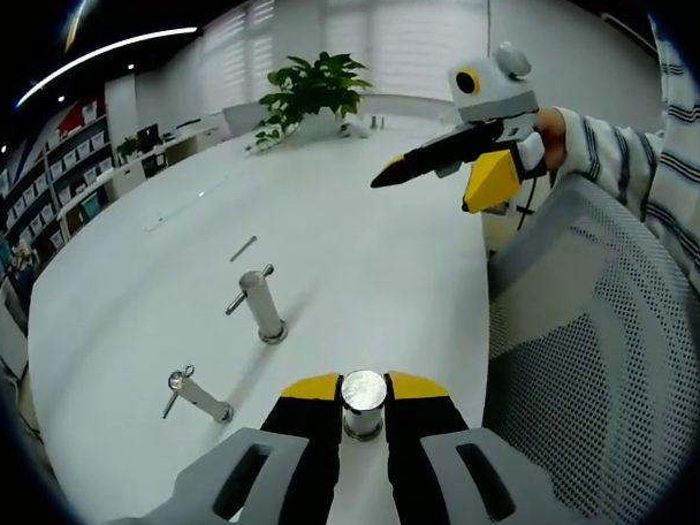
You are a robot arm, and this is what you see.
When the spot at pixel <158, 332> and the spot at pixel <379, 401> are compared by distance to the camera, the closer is the spot at pixel <379, 401>.
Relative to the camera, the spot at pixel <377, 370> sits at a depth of 174 millimeters.
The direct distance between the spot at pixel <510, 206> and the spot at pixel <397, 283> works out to 1133 millimeters.
